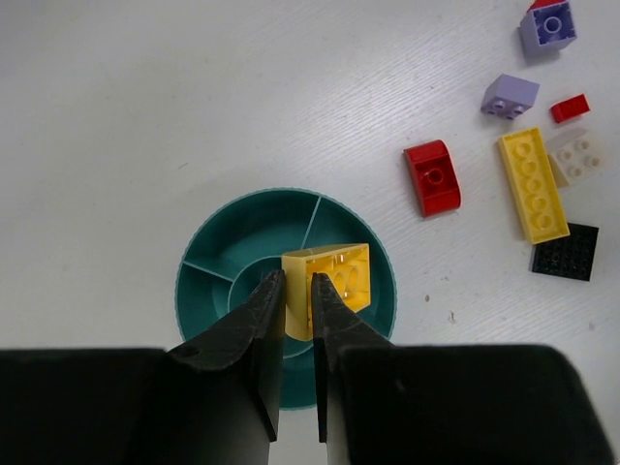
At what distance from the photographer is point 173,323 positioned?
353 millimetres

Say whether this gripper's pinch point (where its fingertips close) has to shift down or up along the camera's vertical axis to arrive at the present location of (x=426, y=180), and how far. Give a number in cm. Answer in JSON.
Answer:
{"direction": "up", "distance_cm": 6.4}

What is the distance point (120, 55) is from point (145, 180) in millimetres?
121

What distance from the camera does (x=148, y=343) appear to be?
1.163ft

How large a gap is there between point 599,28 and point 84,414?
442 mm

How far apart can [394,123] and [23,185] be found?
1.168 feet

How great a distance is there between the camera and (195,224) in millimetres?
350

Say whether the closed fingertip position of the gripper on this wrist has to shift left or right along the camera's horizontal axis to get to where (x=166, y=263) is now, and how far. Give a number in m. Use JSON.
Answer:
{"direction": "left", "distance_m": 0.131}

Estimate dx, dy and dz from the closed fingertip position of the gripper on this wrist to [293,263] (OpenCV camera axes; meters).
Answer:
(-0.002, -0.006, 0.007)

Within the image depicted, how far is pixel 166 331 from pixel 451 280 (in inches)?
10.48

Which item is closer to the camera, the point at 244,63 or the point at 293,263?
the point at 293,263

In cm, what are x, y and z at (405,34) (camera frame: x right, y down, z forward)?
(8.3, -18.2, 33.6)

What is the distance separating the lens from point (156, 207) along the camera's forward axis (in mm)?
353

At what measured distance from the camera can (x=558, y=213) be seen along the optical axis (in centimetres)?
31.7

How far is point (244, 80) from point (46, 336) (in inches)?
12.12

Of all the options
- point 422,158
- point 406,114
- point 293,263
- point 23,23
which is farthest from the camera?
point 23,23

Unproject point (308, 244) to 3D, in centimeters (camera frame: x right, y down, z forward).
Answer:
(-0.3, 0.5, 26.4)

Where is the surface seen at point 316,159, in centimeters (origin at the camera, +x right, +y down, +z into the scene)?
(0.3, -7.1, 34.2)

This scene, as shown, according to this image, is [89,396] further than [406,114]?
No

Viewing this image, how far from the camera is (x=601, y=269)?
0.33 metres

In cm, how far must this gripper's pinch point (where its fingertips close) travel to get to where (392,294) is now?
11.8

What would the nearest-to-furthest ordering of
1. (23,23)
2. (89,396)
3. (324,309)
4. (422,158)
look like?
1. (89,396)
2. (324,309)
3. (422,158)
4. (23,23)

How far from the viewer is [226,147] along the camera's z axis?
1.140 ft

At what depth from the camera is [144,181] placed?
0.35m

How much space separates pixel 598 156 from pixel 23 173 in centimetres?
51.5

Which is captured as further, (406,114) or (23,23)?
(23,23)

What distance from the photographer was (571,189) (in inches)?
12.92
